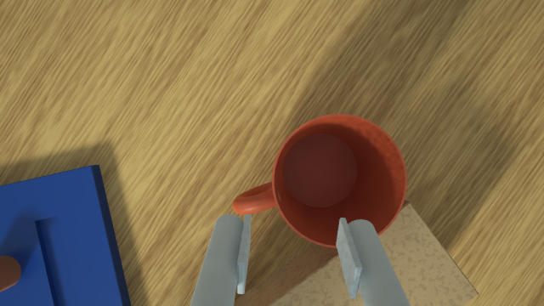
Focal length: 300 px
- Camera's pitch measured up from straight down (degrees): 2
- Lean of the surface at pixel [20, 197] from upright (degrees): 90
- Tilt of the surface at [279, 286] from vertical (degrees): 0
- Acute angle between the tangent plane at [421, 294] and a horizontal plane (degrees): 0
